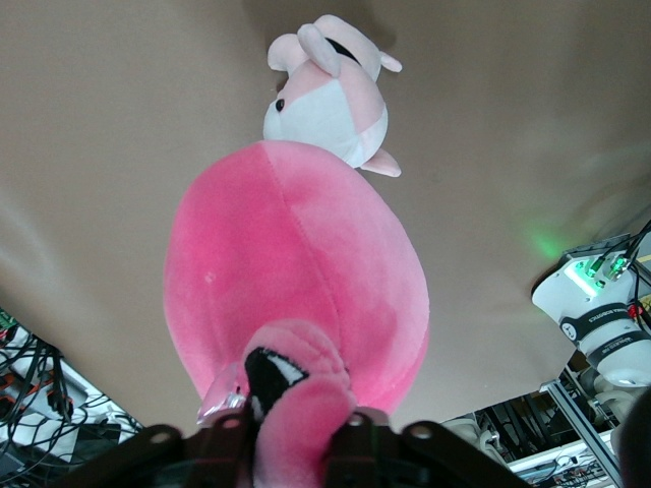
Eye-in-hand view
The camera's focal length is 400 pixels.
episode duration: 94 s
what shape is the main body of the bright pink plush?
Rounded, roughly egg-shaped

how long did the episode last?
The episode lasted 94 s.

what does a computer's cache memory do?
It keeps frequently used data close to the processor so it can be accessed faster.

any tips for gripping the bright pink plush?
Close the jaws gently around the soft fabric so it's held without being over-squeezed.

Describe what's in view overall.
Looking upward, the gripper's dark jaws are at the bottom edge with a bright pink plush right in front of them, and a smaller pale pink and white plush sits beyond it against a plain beige surface. Tangled black cables and equipment fill the lower left. On the right there is a white robot-like part with dark bands and a green light, plus some metal framing.

Depth of pixel (197, 54) from the viewer?
0.412 metres.

